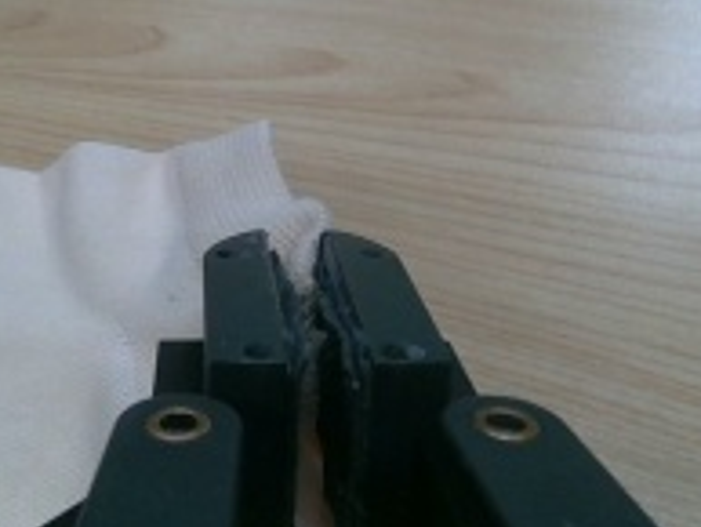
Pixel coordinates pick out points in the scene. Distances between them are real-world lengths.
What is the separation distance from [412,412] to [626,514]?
0.067ft

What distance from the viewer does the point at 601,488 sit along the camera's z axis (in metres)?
0.066

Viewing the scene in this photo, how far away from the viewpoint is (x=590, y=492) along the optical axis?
0.066m

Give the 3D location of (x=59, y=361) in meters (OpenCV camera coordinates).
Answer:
(-0.048, 0.016, 0.124)

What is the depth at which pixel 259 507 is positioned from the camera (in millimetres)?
74

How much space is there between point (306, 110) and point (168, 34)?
5.2cm

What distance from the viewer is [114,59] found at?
0.674 ft

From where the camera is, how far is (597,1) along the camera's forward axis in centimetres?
20.6

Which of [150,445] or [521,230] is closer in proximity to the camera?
[150,445]

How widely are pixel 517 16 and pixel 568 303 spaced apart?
0.286 ft

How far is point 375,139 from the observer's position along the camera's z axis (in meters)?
0.181

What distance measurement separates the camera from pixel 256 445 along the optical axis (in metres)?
0.074

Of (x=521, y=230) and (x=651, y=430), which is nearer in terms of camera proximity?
(x=651, y=430)

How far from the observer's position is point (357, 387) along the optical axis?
3.05 inches

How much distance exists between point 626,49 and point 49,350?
148 mm

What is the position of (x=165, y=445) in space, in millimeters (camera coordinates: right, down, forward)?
(-15, 15, 64)

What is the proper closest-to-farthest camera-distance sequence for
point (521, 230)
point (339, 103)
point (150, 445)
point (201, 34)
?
1. point (150, 445)
2. point (521, 230)
3. point (339, 103)
4. point (201, 34)

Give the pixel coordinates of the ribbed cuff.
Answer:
(245, 179)
